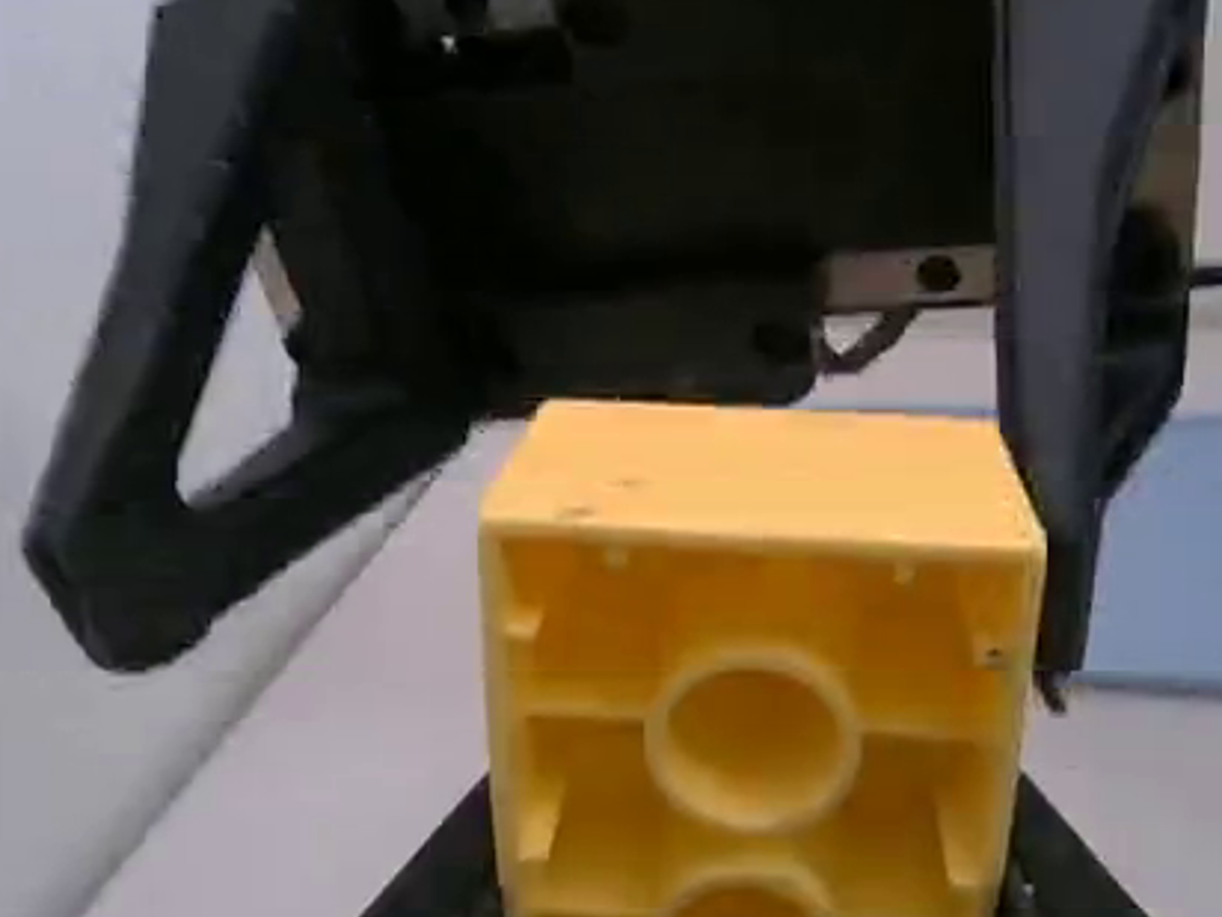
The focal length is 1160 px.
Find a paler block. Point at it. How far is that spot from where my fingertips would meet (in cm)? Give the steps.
Where the fingertips would meet: at (746, 817), depth ≈ 9.5 cm
Paler block: at (763, 615), depth ≈ 6.9 cm
Ahead = object depth - fingertip depth = 6.9 - 9.5 = -2.6 cm
Right of the fingertips ≈ 0.1 cm
Down from the fingertips ≈ -2.1 cm
Distance = √(ahead² + right² + down²) = √((-2.6)² + 0.1² + (-2.1)²) = 3.3 cm
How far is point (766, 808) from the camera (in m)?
0.07
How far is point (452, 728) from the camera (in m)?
0.57
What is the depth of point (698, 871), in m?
0.07
